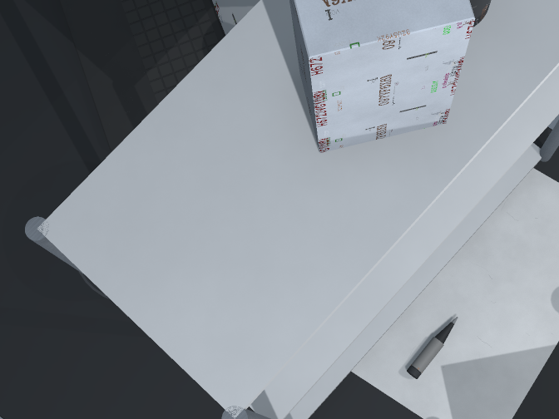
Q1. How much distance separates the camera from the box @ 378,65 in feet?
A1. 1.8

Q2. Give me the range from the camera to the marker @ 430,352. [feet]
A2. 4.1

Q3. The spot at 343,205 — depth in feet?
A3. 2.2

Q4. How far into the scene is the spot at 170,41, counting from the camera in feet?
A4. 4.5

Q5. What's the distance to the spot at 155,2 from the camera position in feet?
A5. 4.6

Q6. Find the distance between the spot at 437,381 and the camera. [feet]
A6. 4.1

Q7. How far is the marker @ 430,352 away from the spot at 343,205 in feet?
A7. 2.0

